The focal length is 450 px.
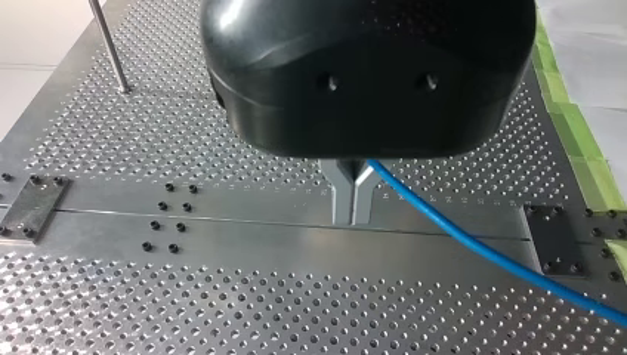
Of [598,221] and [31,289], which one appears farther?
[598,221]

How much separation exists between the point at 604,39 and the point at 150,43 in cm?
83.6

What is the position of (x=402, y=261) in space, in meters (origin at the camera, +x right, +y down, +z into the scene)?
(0.096, 0.079, 0.513)

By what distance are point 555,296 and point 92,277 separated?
502mm

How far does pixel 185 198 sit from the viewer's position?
0.565m

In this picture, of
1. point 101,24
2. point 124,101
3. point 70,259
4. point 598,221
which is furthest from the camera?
point 124,101

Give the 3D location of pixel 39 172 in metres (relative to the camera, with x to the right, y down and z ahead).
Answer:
(-0.365, -0.025, 0.589)

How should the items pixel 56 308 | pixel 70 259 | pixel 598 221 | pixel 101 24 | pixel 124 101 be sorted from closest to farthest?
pixel 56 308, pixel 70 259, pixel 598 221, pixel 101 24, pixel 124 101

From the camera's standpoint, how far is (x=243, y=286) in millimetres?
488

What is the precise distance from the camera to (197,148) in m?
0.624

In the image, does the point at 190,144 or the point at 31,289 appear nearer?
the point at 31,289

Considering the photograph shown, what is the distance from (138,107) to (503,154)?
53.7 centimetres

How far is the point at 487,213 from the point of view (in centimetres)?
56.0

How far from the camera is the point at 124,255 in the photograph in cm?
51.1

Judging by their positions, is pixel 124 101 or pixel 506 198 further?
pixel 124 101

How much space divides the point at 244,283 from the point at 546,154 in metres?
0.449

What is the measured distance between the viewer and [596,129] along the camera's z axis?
0.667m

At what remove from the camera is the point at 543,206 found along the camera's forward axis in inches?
22.21

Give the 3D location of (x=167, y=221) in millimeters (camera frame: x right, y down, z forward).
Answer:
(-182, 36, 542)

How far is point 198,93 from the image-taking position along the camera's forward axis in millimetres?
703

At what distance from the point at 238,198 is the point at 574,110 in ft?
1.732

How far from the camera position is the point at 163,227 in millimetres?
536

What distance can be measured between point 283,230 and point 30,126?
0.411 meters
